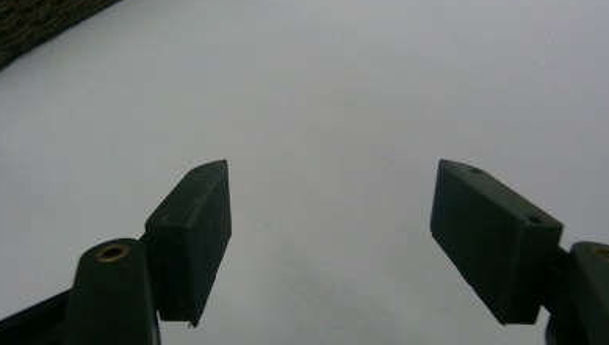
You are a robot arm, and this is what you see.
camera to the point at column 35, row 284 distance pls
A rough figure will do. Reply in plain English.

From the lens, the point at column 35, row 284 is about 0.19m away.

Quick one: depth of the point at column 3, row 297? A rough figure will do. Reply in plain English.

In camera coordinates, the point at column 3, row 297 has a depth of 0.19m.

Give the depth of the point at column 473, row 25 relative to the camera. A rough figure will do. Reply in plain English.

Judging by eye, the point at column 473, row 25 is 0.26m from the camera.

